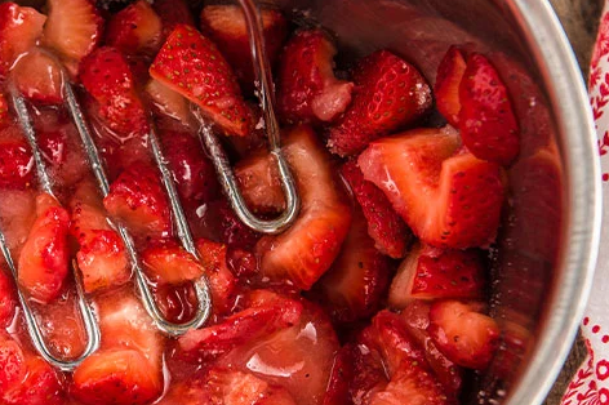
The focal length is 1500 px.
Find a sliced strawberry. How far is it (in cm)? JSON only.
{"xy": [312, 217], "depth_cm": 32.0}
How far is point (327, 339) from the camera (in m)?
0.320
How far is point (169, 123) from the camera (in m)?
0.335
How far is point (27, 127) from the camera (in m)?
0.331
